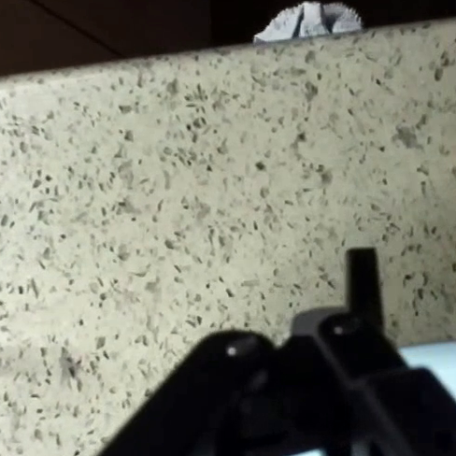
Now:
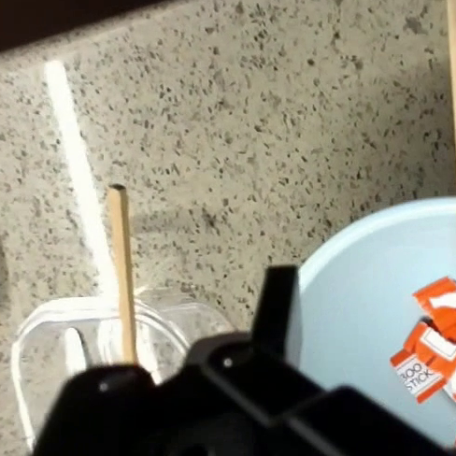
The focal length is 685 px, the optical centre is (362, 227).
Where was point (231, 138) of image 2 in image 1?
[127, 253]
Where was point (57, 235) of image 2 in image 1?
out of view
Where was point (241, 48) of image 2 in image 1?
[166, 136]
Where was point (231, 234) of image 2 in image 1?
[99, 390]
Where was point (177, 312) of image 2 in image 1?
out of view
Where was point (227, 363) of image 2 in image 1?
on the gripper
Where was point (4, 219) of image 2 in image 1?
out of view
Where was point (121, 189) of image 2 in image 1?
out of view
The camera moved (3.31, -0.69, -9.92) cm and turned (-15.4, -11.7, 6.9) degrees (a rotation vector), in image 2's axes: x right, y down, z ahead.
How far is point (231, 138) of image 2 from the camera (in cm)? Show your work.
Match in image 1: (127, 253)
Lens distortion: small
Without the rotation = (127, 253) rotated by (15.4, 11.7, -6.9) degrees = (266, 88)
Disparity in y = 88 - 138 = -50 px
Pixels from centre = 88 - 227 = -139 px
Depth = (focal length * move down - pixels from centre * move ahead) / disparity = (685 * (-0.69) - (-139) * (-9.92)) / (-50) = (-472.65 - 1378.88) / (-50) = -1851.53 / (-50) = 37.0 cm
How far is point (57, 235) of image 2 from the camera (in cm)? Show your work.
Match in image 1: out of view, so can't triangulate
Depth by eye ~ 43.2 cm
